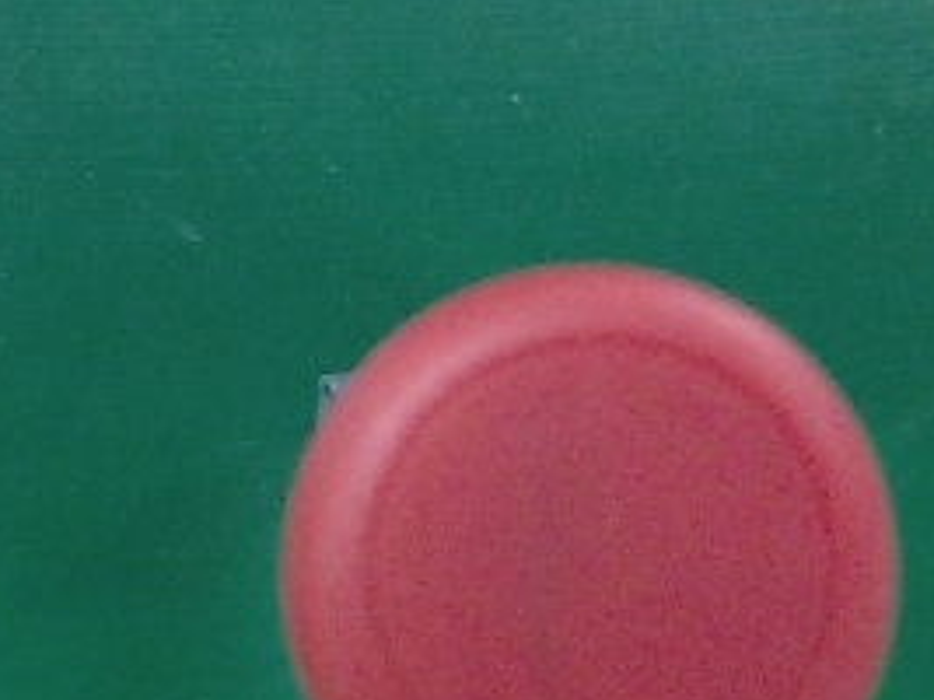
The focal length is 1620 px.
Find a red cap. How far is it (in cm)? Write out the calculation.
Pixel: (589, 565)
Endpoints: (285, 574), (897, 574)
Size in the image = 897 - 285 = 612 px
Actual size ≈ 5.7 cm
Depth = focal length × actual size / size in the image = 1620 × 5.7 / 612 = 15.1 cm
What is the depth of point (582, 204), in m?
0.167
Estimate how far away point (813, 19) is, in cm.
16.8
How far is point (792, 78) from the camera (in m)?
0.168
